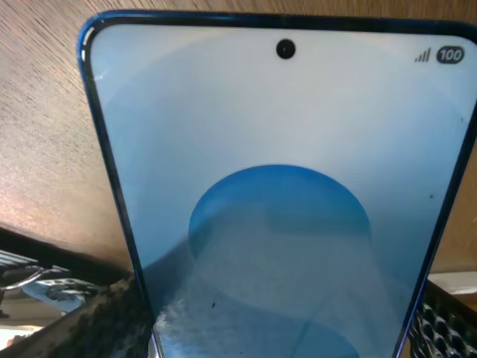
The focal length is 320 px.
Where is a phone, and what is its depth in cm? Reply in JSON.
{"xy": [288, 123], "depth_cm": 6.3}
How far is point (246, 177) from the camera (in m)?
0.07
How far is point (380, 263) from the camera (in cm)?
7.9
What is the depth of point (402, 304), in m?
0.09
